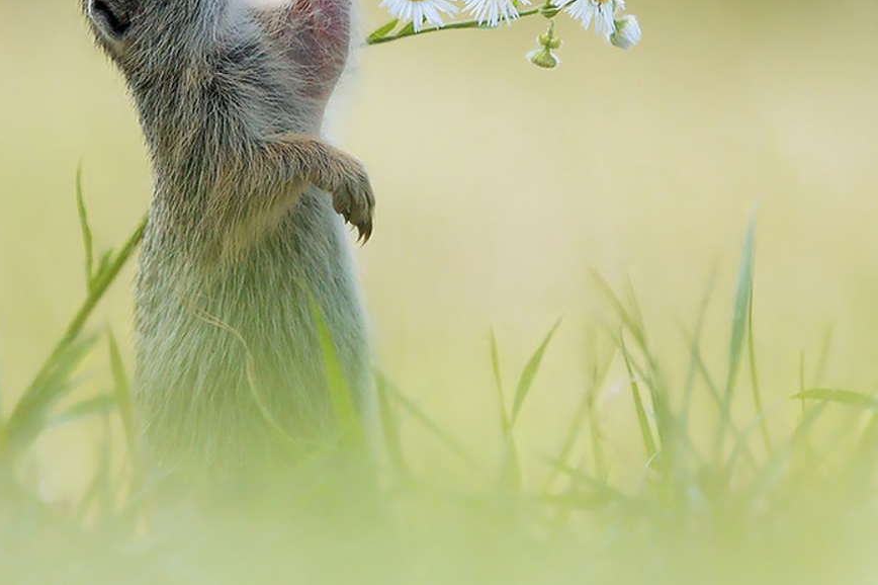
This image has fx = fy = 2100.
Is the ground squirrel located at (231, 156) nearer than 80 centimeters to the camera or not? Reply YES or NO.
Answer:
YES
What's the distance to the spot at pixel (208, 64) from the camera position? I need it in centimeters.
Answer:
about 49.1 centimeters
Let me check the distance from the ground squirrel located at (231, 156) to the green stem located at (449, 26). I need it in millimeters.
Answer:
about 58 millimeters
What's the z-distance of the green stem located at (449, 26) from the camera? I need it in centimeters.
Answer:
about 47.3 centimeters
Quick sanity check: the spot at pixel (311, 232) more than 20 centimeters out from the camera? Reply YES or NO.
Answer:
YES
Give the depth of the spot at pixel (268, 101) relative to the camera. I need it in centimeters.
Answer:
about 49.2 centimeters
